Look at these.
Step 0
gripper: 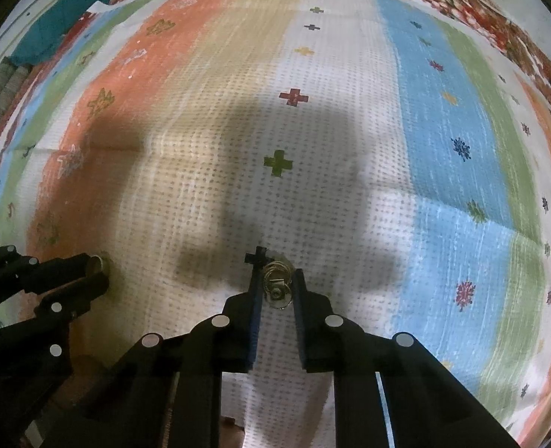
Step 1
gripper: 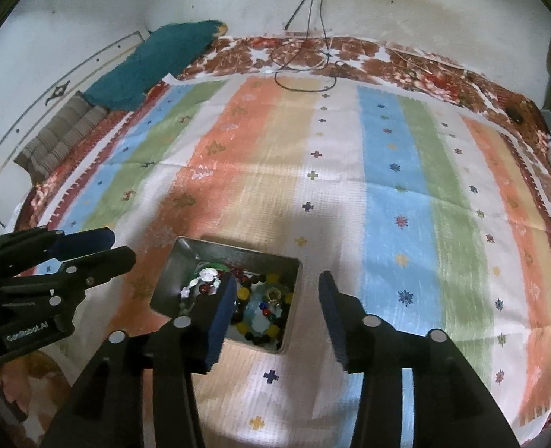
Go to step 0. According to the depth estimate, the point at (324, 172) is 0.13 meters from the camera.
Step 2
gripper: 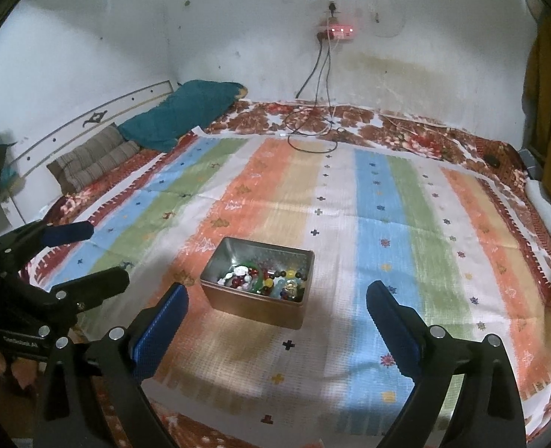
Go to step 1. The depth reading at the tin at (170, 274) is 0.23 meters.
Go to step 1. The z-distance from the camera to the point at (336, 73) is 0.58 meters.
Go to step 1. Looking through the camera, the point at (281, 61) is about 0.63 meters away.
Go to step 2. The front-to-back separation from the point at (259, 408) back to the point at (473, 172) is 0.45 meters.
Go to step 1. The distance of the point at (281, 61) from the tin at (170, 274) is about 0.73 meters.
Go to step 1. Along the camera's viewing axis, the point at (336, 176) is 0.35 meters out.
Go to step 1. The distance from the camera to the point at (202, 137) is 0.43 meters.
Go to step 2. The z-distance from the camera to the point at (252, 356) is 0.25 meters.
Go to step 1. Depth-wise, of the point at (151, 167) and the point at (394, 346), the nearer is the point at (394, 346).
